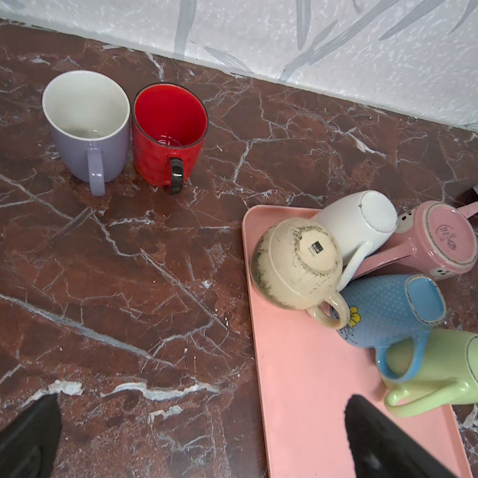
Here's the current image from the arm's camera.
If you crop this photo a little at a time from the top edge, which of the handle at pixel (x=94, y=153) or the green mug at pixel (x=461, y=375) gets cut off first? The handle
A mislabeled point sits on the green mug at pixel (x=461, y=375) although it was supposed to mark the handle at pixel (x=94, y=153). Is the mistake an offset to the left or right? Right
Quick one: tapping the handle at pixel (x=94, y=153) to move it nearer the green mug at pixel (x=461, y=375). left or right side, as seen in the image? Left
